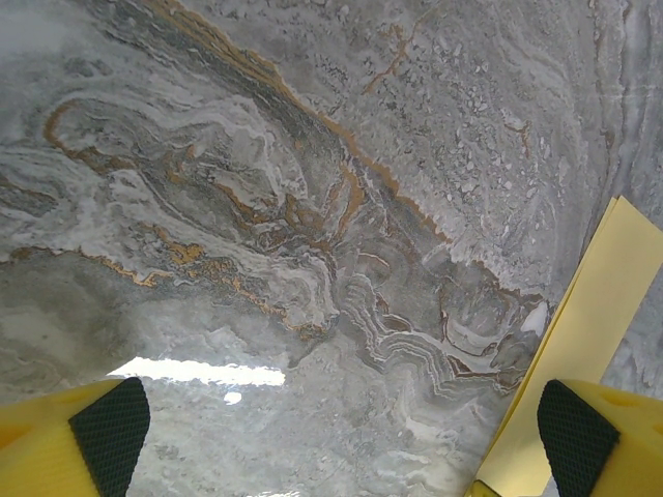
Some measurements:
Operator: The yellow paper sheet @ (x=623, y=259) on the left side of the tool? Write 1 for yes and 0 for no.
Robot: 0
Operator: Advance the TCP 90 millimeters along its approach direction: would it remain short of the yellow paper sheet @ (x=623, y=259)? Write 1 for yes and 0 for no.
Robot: 1
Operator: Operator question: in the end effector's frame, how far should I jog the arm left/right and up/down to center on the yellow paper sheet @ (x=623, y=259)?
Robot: right: 162 millimeters / down: 34 millimeters
